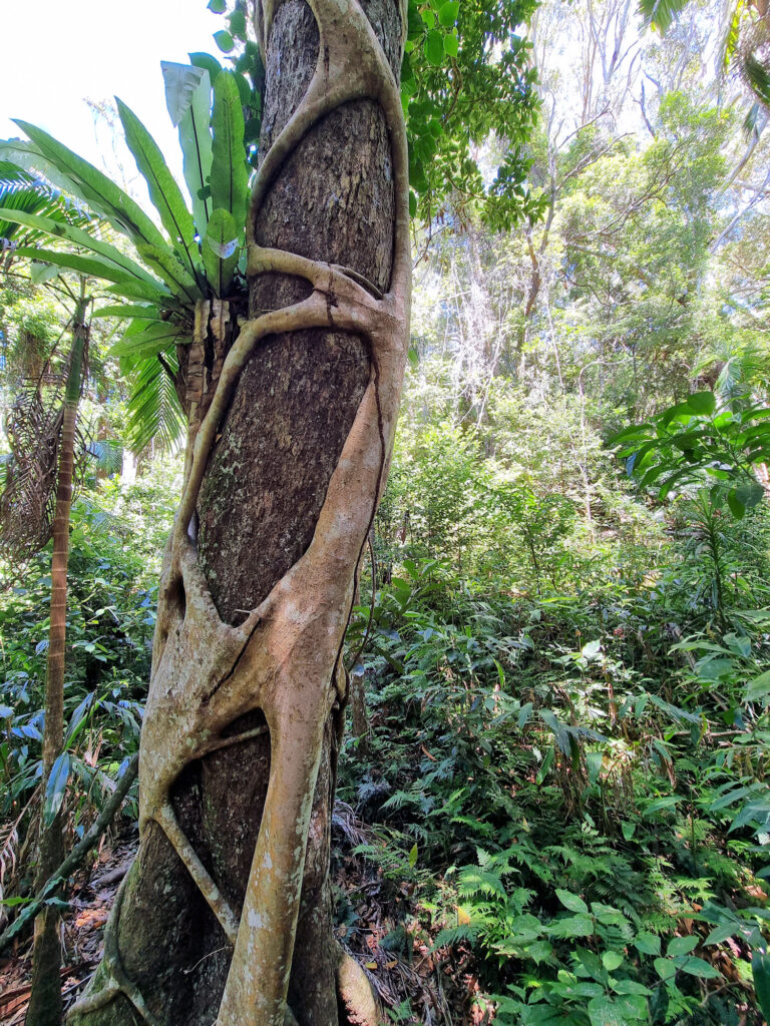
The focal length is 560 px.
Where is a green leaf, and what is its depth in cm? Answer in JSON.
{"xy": [160, 186], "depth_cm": 184.3}
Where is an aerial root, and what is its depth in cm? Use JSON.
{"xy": [199, 871], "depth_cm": 161.3}
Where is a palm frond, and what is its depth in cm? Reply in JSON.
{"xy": [155, 404], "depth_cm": 289.6}
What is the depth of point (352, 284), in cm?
173.4
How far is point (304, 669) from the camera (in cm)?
157.3
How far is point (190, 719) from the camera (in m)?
1.619
